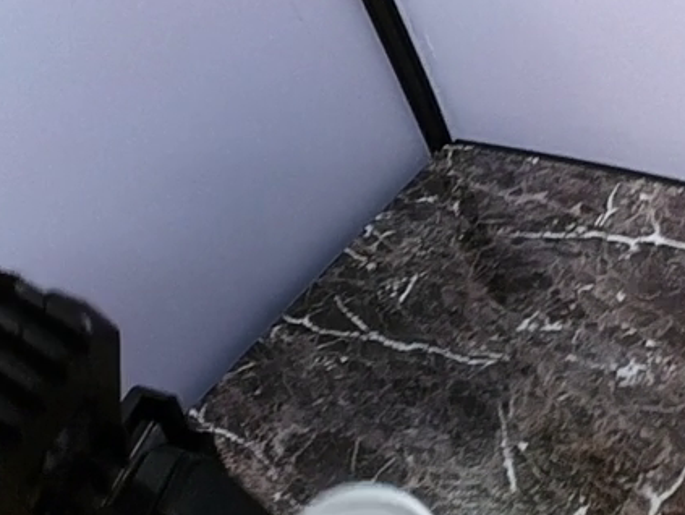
From the camera, how far is point (402, 507)? Reply in plain English.
The depth of point (402, 507) is 7.2 cm.

Checking: how far is point (541, 33) from my camera right now? Reply in plain English.
Seen from the camera, point (541, 33) lies at a depth of 57.1 cm.

Give me the depth of point (462, 324). Reply in plain English.
Point (462, 324) sits 54.4 cm from the camera.

From the camera, how far is point (612, 358)? Reply in plain English.
Point (612, 358) has a depth from the camera of 43.9 cm.

Work out which of point (637, 135) and point (26, 313) is closer to the camera. Reply in plain English.
Weighing point (637, 135) against point (26, 313) for camera distance, the nearer is point (26, 313).

